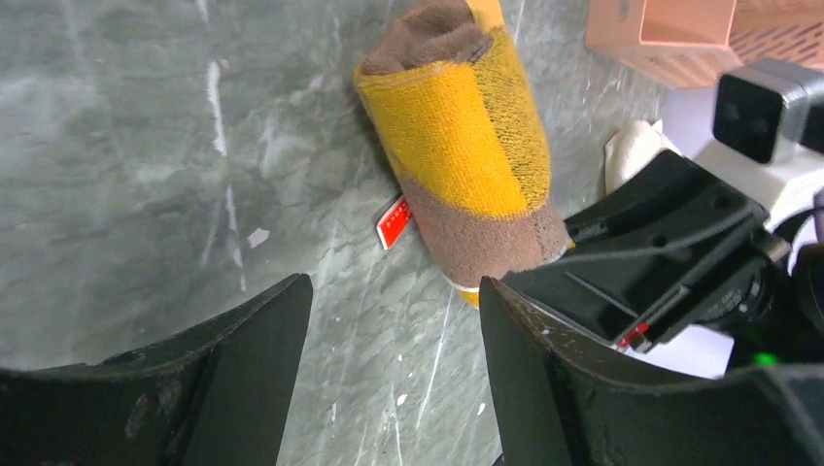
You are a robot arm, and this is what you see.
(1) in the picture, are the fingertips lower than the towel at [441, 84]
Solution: Yes
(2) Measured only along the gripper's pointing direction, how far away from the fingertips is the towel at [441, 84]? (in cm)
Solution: About 5.1 centimetres
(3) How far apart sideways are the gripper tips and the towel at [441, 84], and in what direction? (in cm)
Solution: 1.6 centimetres to the right
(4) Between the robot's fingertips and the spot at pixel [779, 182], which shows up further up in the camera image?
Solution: The spot at pixel [779, 182]
